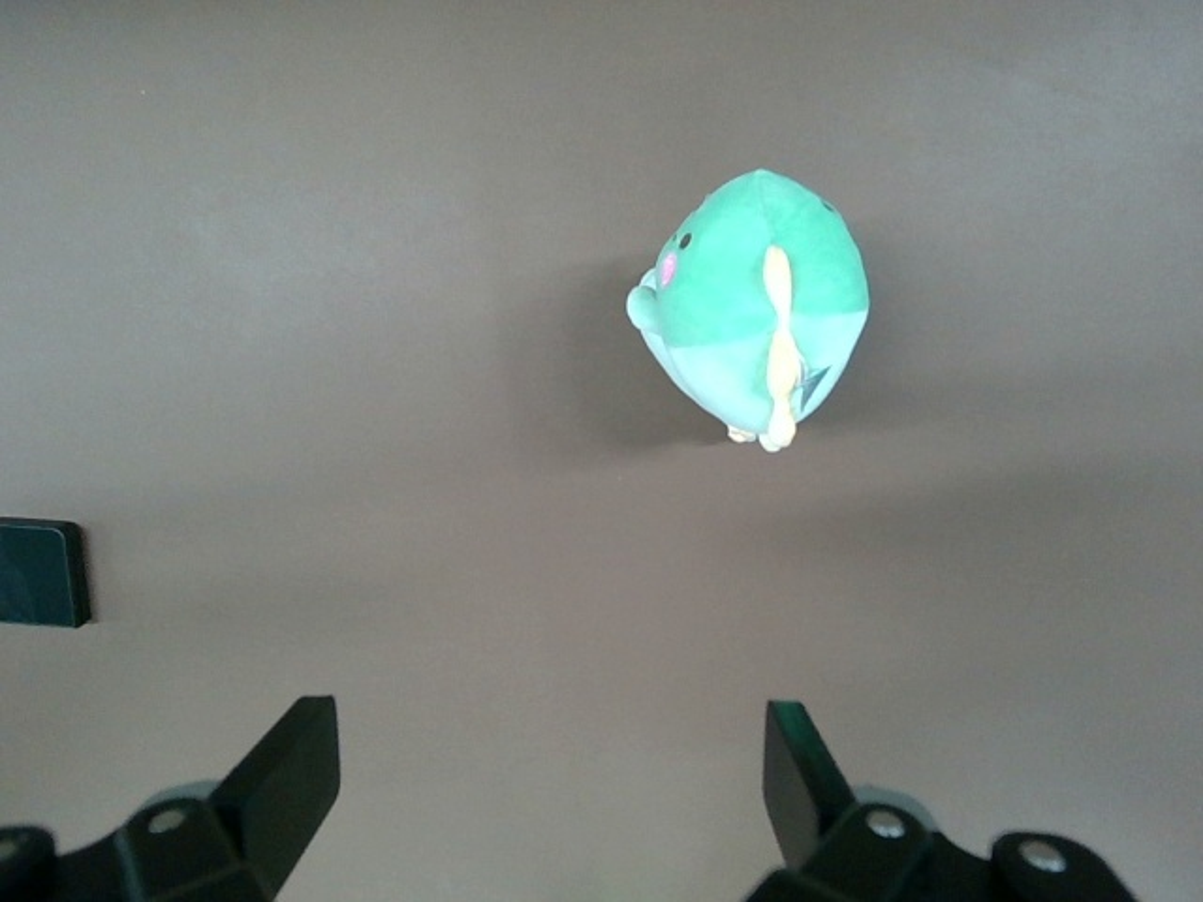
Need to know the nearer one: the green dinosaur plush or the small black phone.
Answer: green dinosaur plush
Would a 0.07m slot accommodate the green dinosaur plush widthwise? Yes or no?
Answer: No
